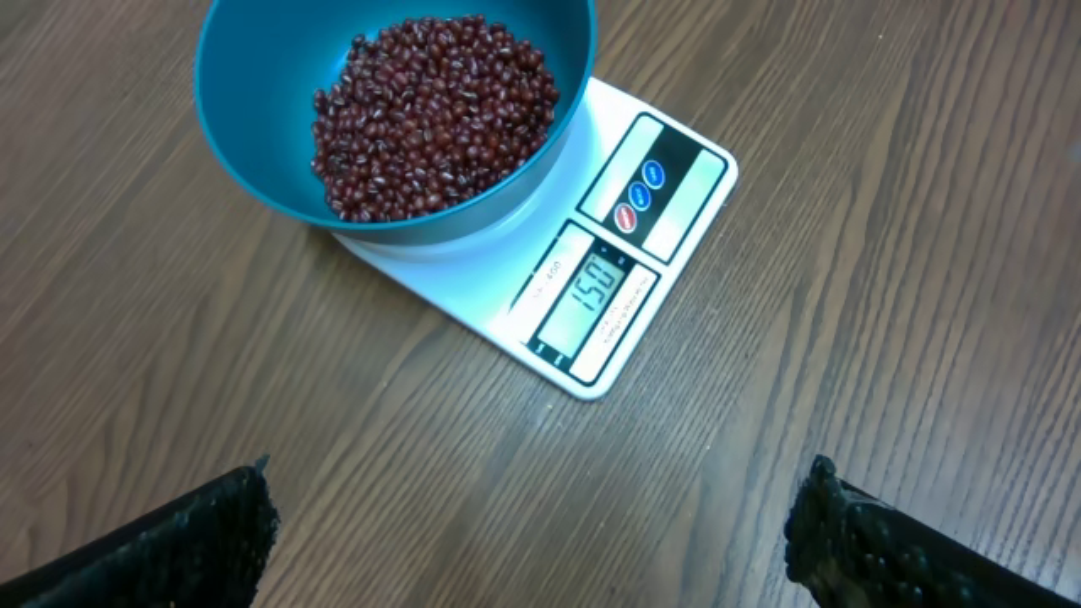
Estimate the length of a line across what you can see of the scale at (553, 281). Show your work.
Physical size ≈ 15.2 cm
Edge pixels: (465, 324), (612, 86)
Apparent size = √((612 - 465)² + (324 - 86)²) = 280 px
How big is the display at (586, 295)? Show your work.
Physical size ≈ 5.1 cm
Edge pixels: (554, 349), (607, 262)
Apparent size = √((607 - 554)² + (349 - 262)²) = 102 px
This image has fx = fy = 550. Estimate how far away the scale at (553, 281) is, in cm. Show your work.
Depth = focal length · physical size / apparent size = 550 · 15.2 / 280 = 29.9 cm
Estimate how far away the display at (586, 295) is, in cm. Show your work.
Depth = focal length · physical size / apparent size = 550 · 5.1 / 102 = 27.5 cm
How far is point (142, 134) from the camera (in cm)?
34.9
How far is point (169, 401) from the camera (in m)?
0.300
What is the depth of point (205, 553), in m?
0.078
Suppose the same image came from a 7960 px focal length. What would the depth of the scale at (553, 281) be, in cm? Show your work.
Depth = focal length · physical size / apparent size = 7960 · 15.2 / 280 = 432.1 cm
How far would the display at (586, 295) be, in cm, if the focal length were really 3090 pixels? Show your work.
Depth = focal length · physical size / apparent size = 3090 · 5.1 / 102 = 154.5 cm
